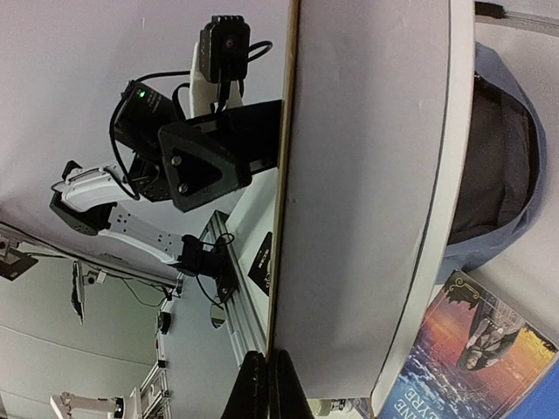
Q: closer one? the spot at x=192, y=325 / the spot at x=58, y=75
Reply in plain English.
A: That would be the spot at x=58, y=75.
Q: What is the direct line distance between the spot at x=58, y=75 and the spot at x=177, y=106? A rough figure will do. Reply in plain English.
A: They're about 0.53 m apart.
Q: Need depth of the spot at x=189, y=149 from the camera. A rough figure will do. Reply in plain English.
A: I'd say 0.19 m.
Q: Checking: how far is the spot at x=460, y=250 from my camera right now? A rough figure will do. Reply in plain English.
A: Somewhere near 0.25 m.
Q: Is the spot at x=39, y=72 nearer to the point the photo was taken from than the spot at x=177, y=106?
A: no
